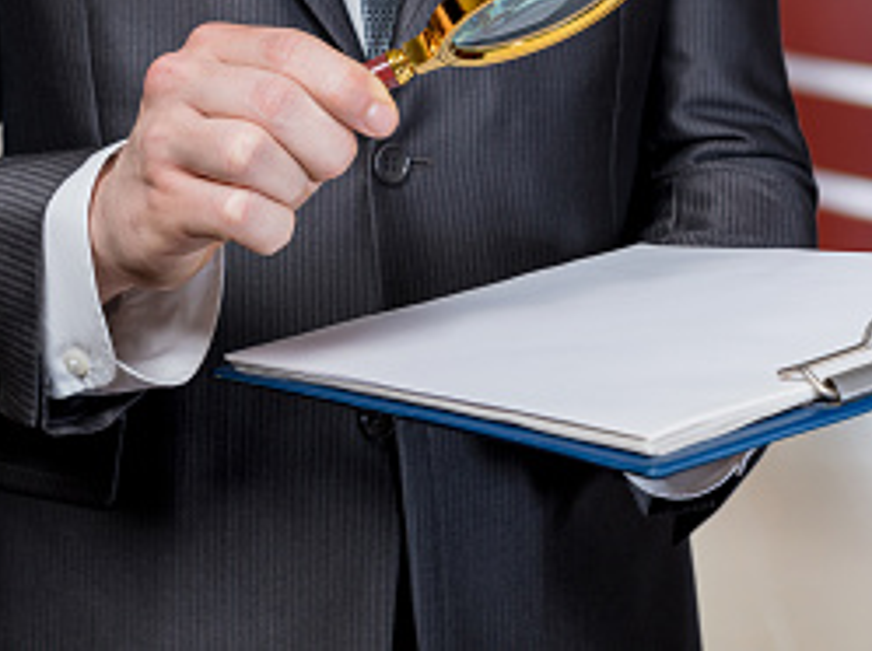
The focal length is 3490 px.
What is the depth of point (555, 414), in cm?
122.5
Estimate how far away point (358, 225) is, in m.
1.465
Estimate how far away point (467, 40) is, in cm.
129.7
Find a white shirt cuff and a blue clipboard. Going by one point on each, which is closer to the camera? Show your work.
White shirt cuff: pixel (127, 320), depth: about 137.0 cm
Blue clipboard: pixel (747, 432), depth: about 122.5 cm
Compare the depths: 122.5 < 137.0
Answer: blue clipboard
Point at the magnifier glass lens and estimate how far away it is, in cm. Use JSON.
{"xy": [541, 5], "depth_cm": 130.4}
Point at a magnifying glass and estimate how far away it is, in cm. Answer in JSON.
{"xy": [520, 5], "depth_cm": 129.4}
